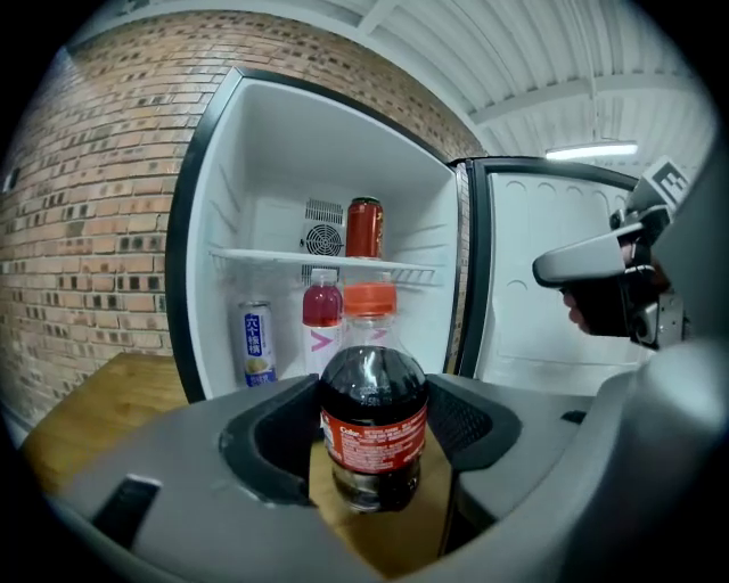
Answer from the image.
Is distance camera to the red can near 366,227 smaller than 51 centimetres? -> Yes.
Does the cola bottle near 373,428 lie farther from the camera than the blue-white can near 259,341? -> No.
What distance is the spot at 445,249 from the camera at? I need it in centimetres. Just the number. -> 31.1
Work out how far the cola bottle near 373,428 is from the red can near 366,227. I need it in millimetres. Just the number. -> 270
